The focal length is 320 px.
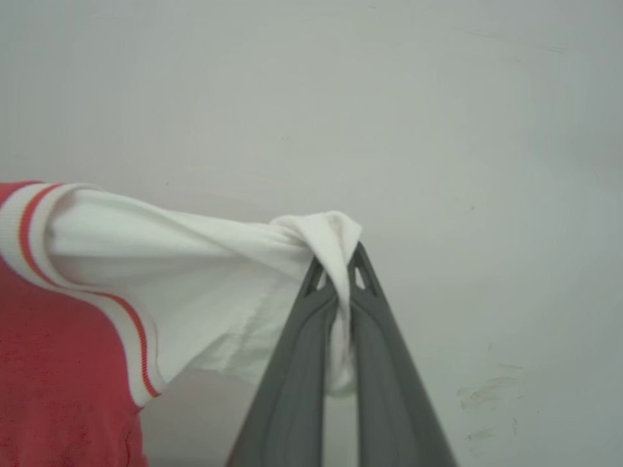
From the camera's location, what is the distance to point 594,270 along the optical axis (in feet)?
1.254

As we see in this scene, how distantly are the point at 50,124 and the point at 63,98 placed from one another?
0.029 m

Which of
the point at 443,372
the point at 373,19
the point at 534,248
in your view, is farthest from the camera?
the point at 443,372

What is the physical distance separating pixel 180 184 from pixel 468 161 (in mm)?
310

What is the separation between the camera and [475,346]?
1.376ft

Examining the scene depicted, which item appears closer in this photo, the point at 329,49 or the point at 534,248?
the point at 329,49

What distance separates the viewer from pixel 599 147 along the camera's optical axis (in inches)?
12.74

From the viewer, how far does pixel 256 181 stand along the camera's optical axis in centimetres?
33.9

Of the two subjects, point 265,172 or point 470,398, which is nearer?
point 265,172

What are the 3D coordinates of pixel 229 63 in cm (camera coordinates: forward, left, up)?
(30.8, 7.9, 16.5)

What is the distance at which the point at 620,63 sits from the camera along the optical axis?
300mm

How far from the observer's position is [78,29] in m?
0.302

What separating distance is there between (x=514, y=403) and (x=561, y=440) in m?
0.143

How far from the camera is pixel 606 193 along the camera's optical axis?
33.9 centimetres

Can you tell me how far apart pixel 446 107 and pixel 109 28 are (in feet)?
1.113

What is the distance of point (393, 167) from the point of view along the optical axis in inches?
13.24

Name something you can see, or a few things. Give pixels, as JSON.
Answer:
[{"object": "garment", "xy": [184, 273]}]

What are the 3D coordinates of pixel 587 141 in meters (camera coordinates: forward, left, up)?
(0.323, -0.312, 0.104)
